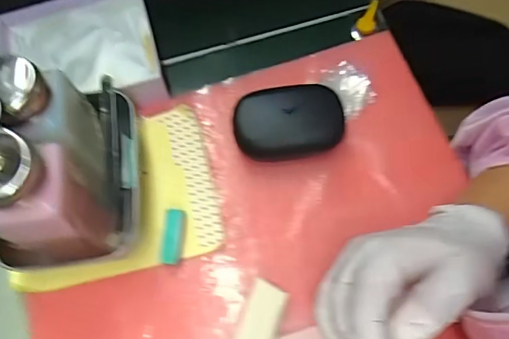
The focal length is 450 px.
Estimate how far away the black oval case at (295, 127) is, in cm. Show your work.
Edge pixels: (233, 130), (344, 114)
Real size: about 8.7 cm
Size in the image = sqrt((344 - 233)^2 + (130 - 114)^2) = 112 px
Depth = focal length * real size / size in the image = 450 * 8.7 / 112 = 35.0 cm
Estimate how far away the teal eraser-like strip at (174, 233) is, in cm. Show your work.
Edge pixels: (176, 208), (169, 265)
Real size: about 4.2 cm
Size in the image = sqrt((176 - 169)^2 + (265 - 208)^2) = 57 px
Depth = focal length * real size / size in the image = 450 * 4.2 / 57 = 33.2 cm
